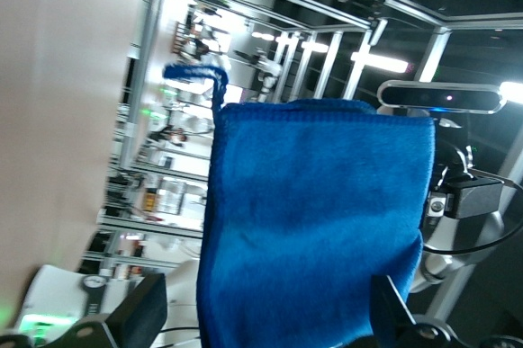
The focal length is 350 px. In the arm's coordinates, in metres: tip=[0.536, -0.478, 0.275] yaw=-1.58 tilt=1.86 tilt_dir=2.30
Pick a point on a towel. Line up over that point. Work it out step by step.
Towel: at (319, 182)
Where the gripper would land: (197, 289)
Gap right in the image ~ 0.043 m
Gap up in the image ~ -0.040 m (measured parallel to the ground, though from here the point appears above the landing spot)
Image right, in the arm's axes = (cos(yaw), sin(yaw)) = (cos(-1.58), sin(-1.58)) = (-0.009, -1.000)
Image up, in the arm's axes = (-sin(yaw), cos(yaw)) = (1.000, -0.009)
Move = gap right * image right + gap up * image up = 0.043 * (-0.009, -1.000) + (-0.040) * (1.000, -0.009) = (-0.040, -0.043) m
Goal = tip + move = (0.536, -0.478) + (-0.040, -0.043) = (0.496, -0.521) m
Length of the move = sqrt((-0.040)**2 + (-0.043)**2) = 0.059 m
Lined up to begin with (within 0.02 m)? 0.059 >= 0.02, so no
